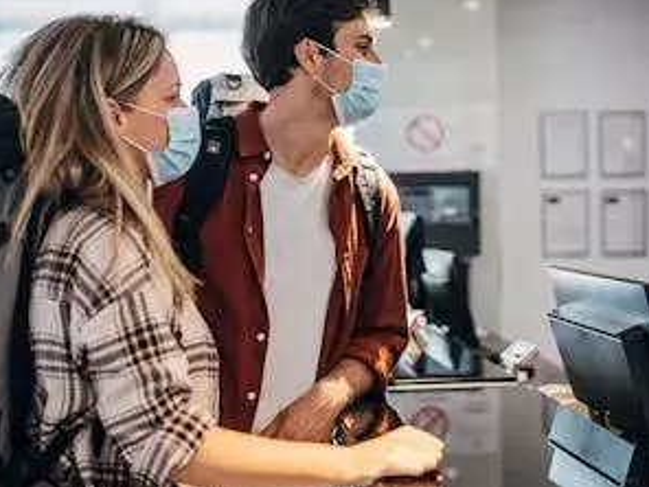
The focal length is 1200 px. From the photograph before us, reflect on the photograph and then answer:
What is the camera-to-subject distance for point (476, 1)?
5491 millimetres

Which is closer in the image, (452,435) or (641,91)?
(452,435)

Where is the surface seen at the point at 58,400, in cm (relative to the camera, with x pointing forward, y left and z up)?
(126, 28, -16)

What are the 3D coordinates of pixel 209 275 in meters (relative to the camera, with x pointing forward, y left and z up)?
(1.93, 0.18, -0.05)

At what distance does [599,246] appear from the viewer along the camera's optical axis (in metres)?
5.67

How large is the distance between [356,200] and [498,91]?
3.71 metres

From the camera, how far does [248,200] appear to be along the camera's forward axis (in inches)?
77.5

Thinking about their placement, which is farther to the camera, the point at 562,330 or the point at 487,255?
the point at 487,255

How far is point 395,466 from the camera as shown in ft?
5.26

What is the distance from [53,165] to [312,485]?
1.56 feet

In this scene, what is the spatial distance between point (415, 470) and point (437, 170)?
3.97 metres

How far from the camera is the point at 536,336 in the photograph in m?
5.65

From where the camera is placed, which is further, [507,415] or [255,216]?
[507,415]

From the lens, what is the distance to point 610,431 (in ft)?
6.82

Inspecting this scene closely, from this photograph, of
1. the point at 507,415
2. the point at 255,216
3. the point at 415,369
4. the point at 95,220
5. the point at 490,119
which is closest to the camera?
the point at 95,220

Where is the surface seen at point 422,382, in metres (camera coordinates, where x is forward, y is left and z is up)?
(3.04, -0.25, -0.35)

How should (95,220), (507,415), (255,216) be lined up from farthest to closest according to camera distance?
(507,415), (255,216), (95,220)

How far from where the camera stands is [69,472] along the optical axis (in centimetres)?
129

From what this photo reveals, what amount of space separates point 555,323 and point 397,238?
314 millimetres

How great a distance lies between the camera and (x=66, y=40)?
1.38 meters

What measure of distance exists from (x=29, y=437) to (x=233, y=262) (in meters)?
0.70

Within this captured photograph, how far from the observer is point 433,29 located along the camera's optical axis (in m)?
5.46

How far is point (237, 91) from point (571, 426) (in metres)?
0.89
